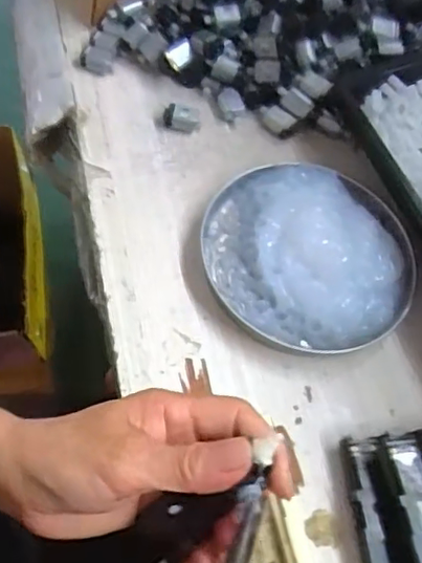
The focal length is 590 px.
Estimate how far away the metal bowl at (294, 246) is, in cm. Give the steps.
Edges: (201, 259), (414, 259)
Real span ≈ 14.9 cm
Span in the image = 414 − 201 = 213 px
Depth = focal length × real span / span in the image = 590 × 14.9 / 213 = 41.3 cm
